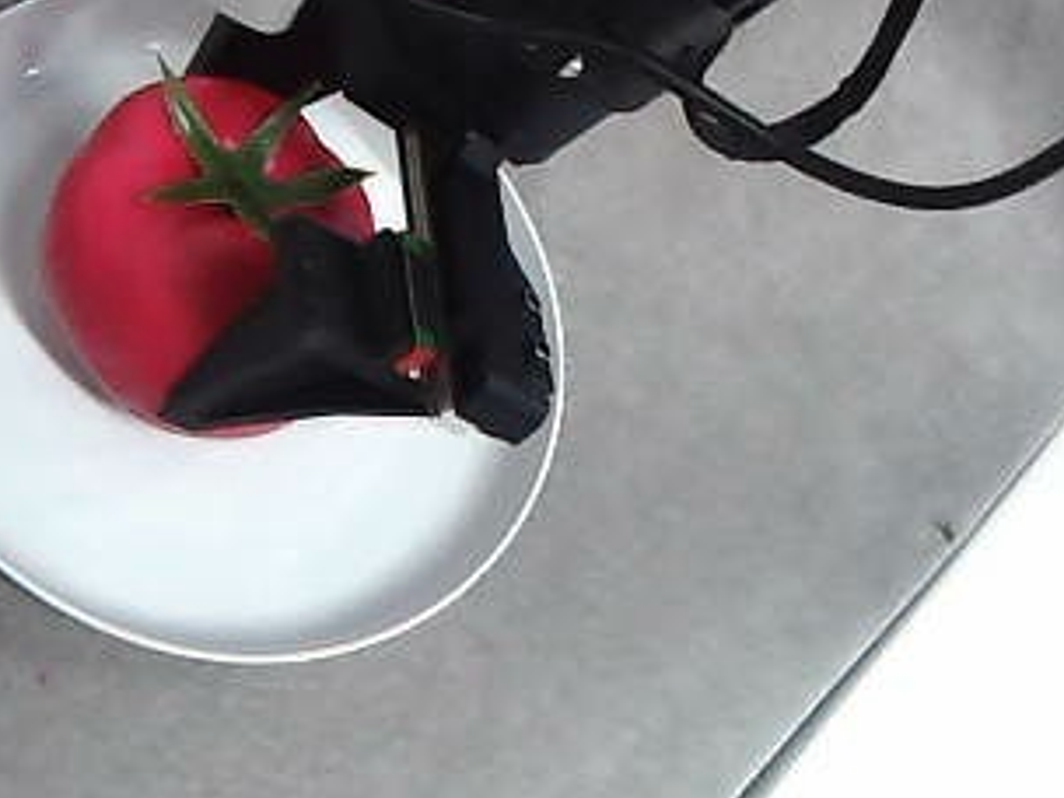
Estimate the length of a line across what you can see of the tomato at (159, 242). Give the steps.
True size ~ 7.3 cm
Endpoints: (65, 325), (303, 119)
Size in the image = sqrt((303 - 65)**2 + (325 - 119)**2) = 315 px
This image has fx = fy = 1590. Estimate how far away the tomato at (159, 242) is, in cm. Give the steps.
Depth = focal length * true size / size in the image = 1590 * 7.3 / 315 = 36.8 cm
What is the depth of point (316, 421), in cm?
41.9
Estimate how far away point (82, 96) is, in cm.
41.9
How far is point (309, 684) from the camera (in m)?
0.402
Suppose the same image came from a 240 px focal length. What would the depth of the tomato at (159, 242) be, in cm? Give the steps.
Depth = focal length * true size / size in the image = 240 * 7.3 / 315 = 5.6 cm
